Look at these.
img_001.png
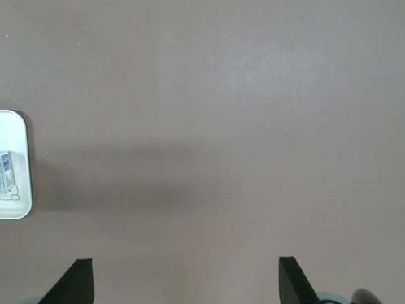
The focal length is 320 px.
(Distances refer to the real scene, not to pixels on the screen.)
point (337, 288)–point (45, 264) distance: 0.615 metres
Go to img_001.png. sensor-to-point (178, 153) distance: 0.619 metres
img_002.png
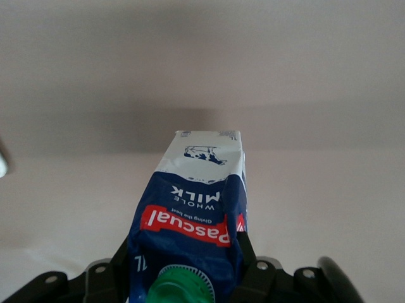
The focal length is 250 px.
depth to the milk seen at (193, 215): 0.150 metres
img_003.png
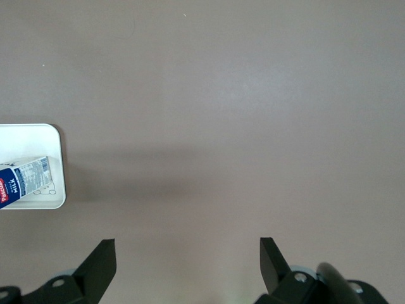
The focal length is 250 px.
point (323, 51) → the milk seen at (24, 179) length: 0.733 metres
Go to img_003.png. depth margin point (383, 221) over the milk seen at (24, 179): 0.096 metres
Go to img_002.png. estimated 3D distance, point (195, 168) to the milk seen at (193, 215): 0.055 metres
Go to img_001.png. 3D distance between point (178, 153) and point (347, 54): 0.368 metres
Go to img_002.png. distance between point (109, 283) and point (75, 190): 0.453 metres
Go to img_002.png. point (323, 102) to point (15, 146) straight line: 0.531 metres
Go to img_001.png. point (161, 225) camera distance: 0.643 metres
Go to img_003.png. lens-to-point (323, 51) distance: 0.565 metres
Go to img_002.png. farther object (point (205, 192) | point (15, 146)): Point (15, 146)
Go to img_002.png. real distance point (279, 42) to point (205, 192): 0.250 metres
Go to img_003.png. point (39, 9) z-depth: 0.568 metres
